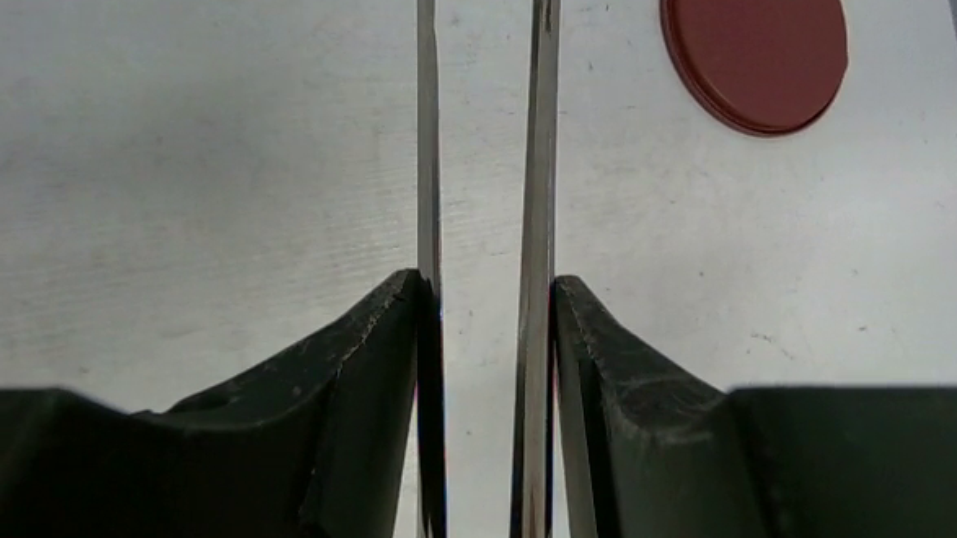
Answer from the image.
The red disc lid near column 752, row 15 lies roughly 316 millimeters from the fingertips.
